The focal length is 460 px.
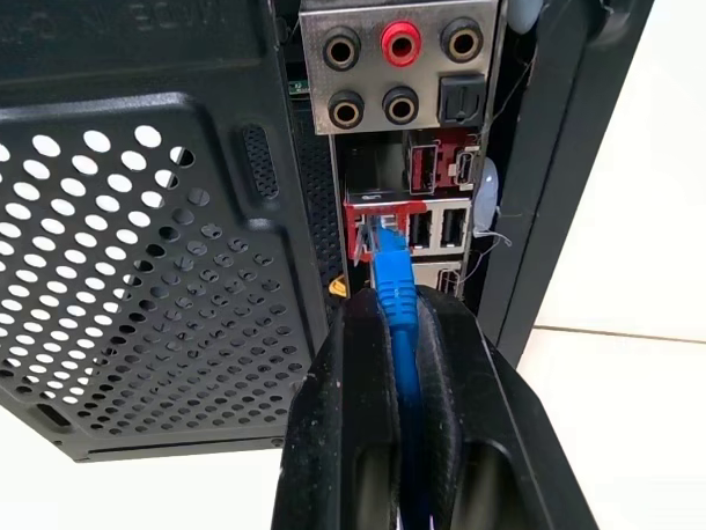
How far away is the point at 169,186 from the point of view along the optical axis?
0.331 feet

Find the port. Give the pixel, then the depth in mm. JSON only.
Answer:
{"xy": [420, 228], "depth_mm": 120}

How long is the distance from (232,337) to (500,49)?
0.11 meters

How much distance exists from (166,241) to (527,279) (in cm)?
9.9

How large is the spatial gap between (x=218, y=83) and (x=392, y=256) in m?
0.05

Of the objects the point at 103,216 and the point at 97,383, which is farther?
the point at 97,383

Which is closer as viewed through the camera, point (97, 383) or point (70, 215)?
point (70, 215)

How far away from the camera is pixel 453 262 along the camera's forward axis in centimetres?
12.7

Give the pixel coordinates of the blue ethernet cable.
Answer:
[396, 289]

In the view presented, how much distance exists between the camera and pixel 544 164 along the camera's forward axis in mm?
103

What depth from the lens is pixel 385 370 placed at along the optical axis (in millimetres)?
66

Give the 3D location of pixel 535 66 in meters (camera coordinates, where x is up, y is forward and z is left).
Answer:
(0.039, 0.088, -0.035)

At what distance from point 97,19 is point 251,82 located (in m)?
0.03

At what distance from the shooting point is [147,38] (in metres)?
0.08

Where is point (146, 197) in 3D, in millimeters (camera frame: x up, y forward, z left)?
(15, 102, 47)

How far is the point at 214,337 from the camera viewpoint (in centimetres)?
14.3

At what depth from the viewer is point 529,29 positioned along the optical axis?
0.08 metres

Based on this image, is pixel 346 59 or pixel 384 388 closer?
pixel 384 388

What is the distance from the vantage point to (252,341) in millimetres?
145
